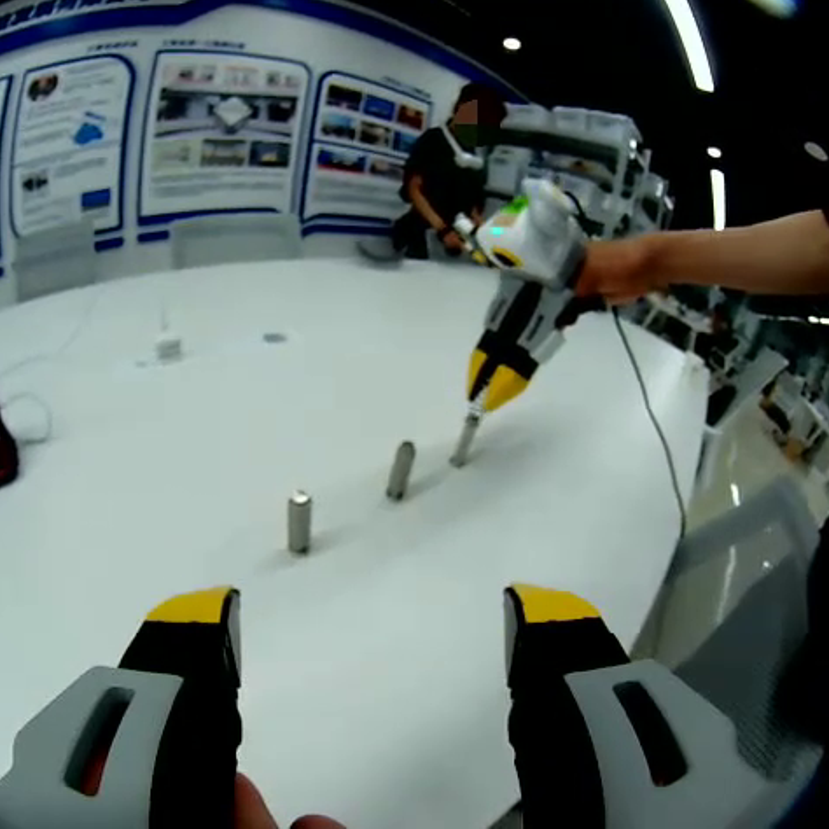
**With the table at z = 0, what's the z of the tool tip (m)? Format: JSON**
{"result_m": 0.118}

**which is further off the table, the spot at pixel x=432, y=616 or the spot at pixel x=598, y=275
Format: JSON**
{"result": "spot at pixel x=598, y=275"}

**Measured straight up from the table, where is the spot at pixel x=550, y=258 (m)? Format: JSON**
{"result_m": 0.215}

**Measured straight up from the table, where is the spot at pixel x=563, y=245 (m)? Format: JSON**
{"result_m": 0.229}

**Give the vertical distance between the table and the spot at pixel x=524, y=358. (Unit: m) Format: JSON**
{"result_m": 0.128}

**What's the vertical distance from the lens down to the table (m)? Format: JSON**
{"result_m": 0.230}

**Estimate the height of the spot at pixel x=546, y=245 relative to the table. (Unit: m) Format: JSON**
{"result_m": 0.224}

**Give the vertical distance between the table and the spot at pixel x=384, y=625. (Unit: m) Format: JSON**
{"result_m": 0.000}

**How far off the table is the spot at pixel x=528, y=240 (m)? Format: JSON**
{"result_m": 0.223}

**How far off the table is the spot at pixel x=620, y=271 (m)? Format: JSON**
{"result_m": 0.226}

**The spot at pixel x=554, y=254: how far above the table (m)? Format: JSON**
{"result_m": 0.220}

